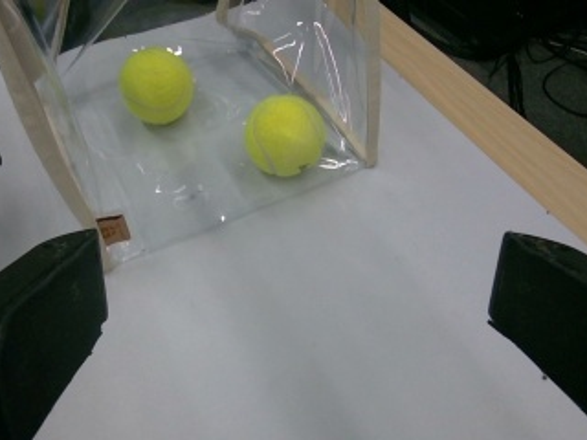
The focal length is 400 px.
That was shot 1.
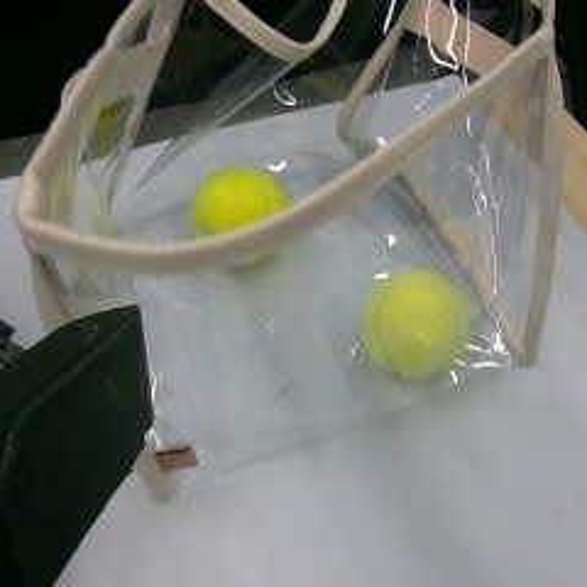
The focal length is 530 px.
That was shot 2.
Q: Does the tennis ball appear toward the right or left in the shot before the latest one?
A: Left.
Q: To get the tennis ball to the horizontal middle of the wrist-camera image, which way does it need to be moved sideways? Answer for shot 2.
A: Left.
